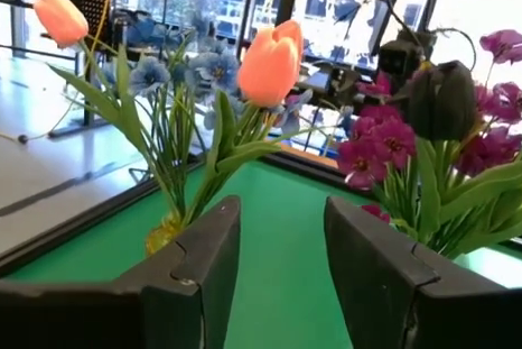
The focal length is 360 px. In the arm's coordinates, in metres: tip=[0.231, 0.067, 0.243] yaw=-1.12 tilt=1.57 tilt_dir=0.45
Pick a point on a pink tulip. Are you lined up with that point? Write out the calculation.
Pink tulip: pixel (59, 16)
Spot straight below the gripper: below the picture
Offset right in the picture ≈ -0.177 m
Offset up in the picture ≈ 0.224 m
Picture right, in the arm's axes = (cos(yaw), sin(yaw)) = (cos(-1.12), sin(-1.12)) = (0.436, -0.900)
Picture up, in the arm's axes = (-sin(yaw), cos(yaw)) = (0.900, 0.436)
Move = offset right · picture right + offset up · picture up = -0.177 · (0.436, -0.900) + 0.224 · (0.900, 0.436) = (0.124, 0.257) m
New position = tip + move = (0.231, 0.067) + (0.124, 0.257) = (0.355, 0.324) m
Distance to move = √(0.124² + 0.257²) = 0.285 m
Lined up (within 0.02 m)? 0.285 ≥ 0.02, so no
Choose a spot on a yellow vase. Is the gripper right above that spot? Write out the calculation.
Yellow vase: pixel (164, 230)
Spot straight below the gripper: below the picture
Offset right in the picture ≈ -0.068 m
Offset up in the picture ≈ 0.227 m
Picture right, in the arm's axes = (cos(yaw), sin(yaw)) = (cos(-1.12), sin(-1.12)) = (0.436, -0.900)
Picture up, in the arm's axes = (-sin(yaw), cos(yaw)) = (0.900, 0.436)
Move = offset right · picture right + offset up · picture up = -0.068 · (0.436, -0.900) + 0.227 · (0.900, 0.436) = (0.175, 0.160) m
New position = tip + move = (0.231, 0.067) + (0.175, 0.160) = (0.406, 0.227) m
Distance to move = √(0.175² + 0.160²) = 0.237 m
Lined up (within 0.02 m)? 0.237 ≥ 0.02, so no
